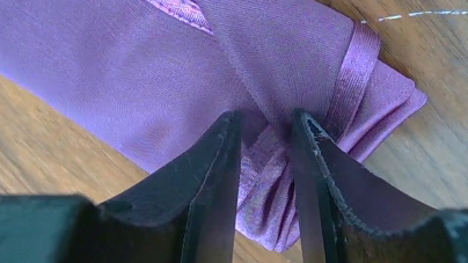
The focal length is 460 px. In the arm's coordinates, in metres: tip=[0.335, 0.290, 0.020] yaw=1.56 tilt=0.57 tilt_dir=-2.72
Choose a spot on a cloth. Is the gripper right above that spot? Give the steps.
Cloth: at (136, 29)
Where the gripper would land: (265, 121)
Error right in the image ≈ -0.042 m
Error up in the image ≈ 0.029 m
Image right, in the arm's axes = (cos(yaw), sin(yaw)) = (cos(1.56), sin(1.56)) = (0.011, 1.000)
Image up, in the arm's axes = (-sin(yaw), cos(yaw)) = (-1.000, 0.011)
Move = error right × image right + error up × image up = -0.042 × (0.011, 1.000) + 0.029 × (-1.000, 0.011) = (-0.029, -0.042) m
New position = tip + move = (0.335, 0.290) + (-0.029, -0.042) = (0.306, 0.248) m
Distance to move = √((-0.029)² + (-0.042)²) = 0.051 m
Lined up (within 0.02 m)? 0.051 ≥ 0.02, so no
